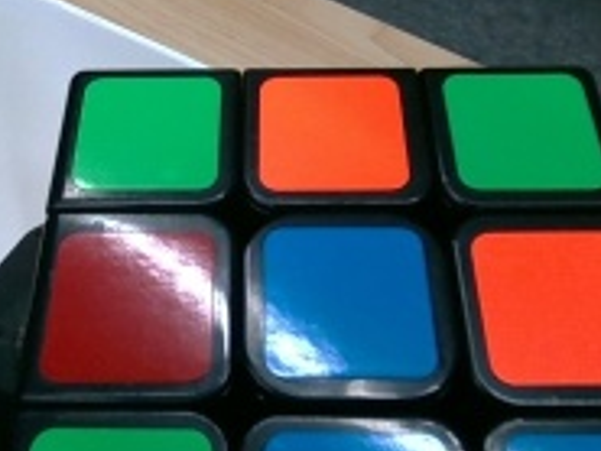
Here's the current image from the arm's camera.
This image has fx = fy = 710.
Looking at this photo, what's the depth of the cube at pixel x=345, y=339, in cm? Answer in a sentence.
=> The z-distance from the camera to the cube at pixel x=345, y=339 is 6.7 cm.
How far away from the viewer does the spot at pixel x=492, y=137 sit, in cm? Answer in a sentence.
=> The distance between the lens and the spot at pixel x=492, y=137 is 8.1 cm.
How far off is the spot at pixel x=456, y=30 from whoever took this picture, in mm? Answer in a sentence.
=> The z-distance from the camera to the spot at pixel x=456, y=30 is 1233 mm.
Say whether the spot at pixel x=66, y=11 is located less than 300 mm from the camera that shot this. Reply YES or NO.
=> YES
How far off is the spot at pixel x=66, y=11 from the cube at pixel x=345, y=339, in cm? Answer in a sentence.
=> The distance from the cube at pixel x=345, y=339 to the spot at pixel x=66, y=11 is 14.6 cm.
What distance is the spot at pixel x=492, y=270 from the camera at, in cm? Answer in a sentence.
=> The spot at pixel x=492, y=270 has a depth from the camera of 7.2 cm.
